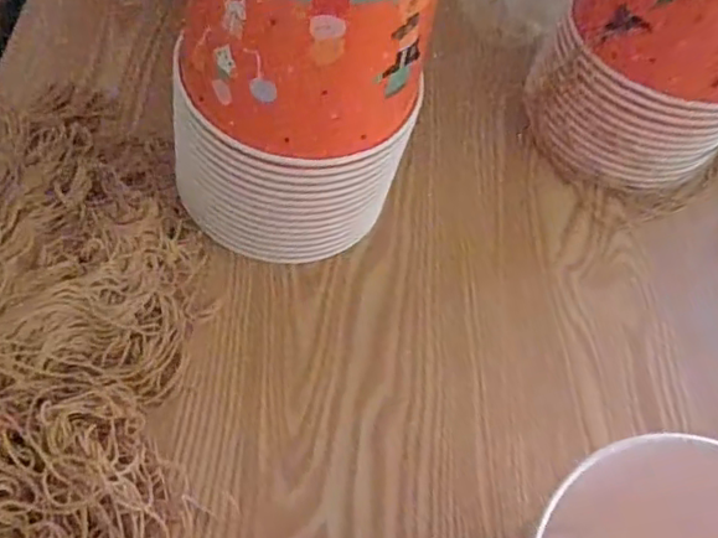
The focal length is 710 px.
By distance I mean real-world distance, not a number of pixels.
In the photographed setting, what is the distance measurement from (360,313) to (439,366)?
0.07m

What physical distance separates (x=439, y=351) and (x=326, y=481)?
0.405 feet

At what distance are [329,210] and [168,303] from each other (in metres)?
0.13

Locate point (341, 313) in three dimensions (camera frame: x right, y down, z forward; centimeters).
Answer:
(-1.4, 3.1, 49.7)

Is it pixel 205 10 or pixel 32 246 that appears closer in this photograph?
pixel 205 10

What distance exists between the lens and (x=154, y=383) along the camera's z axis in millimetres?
433

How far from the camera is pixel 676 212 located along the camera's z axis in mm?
600

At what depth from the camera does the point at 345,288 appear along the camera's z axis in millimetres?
509

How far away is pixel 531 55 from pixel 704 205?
19.5cm

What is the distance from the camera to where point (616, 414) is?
1.625 ft

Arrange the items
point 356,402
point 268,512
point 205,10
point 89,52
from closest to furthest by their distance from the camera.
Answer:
1. point 205,10
2. point 268,512
3. point 356,402
4. point 89,52

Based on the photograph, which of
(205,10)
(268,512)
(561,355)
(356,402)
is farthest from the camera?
(561,355)

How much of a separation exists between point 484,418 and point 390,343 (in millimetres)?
77

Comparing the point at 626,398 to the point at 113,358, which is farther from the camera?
the point at 626,398

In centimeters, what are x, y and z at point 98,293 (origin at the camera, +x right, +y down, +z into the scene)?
(-16.2, 1.5, 42.1)

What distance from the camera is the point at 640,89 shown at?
0.55 metres

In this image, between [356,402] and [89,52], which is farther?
[89,52]

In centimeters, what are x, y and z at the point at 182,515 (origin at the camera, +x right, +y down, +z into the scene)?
(-10.3, 14.3, 40.0)

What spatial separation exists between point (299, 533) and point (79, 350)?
17.0 cm

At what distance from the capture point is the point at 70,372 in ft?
1.33

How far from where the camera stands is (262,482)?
423mm

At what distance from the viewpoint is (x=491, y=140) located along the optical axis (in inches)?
24.04

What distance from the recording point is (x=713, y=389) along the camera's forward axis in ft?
1.70
